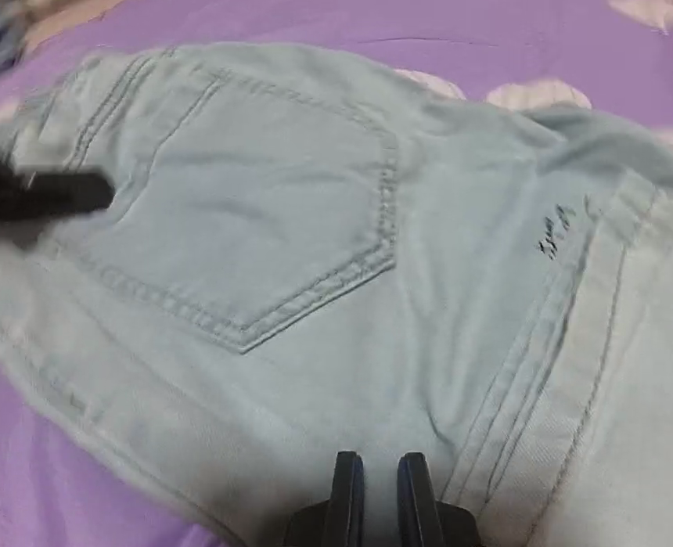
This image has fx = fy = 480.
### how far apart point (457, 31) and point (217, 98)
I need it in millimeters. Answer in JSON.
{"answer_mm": 186}

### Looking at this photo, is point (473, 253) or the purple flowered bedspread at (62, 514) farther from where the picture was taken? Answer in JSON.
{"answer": "point (473, 253)"}

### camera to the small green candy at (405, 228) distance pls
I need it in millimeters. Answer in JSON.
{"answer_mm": null}

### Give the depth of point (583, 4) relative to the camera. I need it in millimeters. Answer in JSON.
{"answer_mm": 363}

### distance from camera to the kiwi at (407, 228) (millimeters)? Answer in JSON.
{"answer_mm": null}

